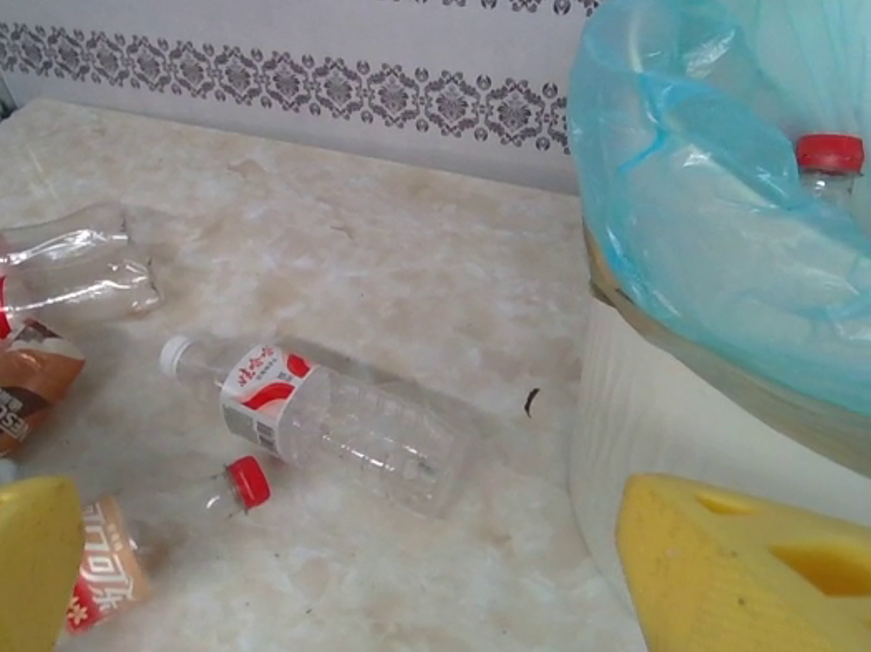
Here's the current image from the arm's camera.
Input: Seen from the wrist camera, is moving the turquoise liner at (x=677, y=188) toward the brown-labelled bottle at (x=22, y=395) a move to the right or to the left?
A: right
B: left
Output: B: left
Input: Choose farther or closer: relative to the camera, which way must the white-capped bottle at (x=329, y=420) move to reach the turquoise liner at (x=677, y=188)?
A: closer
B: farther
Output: A: closer
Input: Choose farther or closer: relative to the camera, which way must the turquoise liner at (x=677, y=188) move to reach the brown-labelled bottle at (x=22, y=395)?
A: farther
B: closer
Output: A: farther
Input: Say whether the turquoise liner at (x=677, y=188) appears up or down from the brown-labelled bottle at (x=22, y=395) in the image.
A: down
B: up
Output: B: up
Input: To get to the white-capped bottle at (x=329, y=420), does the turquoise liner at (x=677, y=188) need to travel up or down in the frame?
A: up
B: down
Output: B: down
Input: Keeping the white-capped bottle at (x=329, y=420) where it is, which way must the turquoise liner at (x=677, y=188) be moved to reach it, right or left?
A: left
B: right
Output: A: left
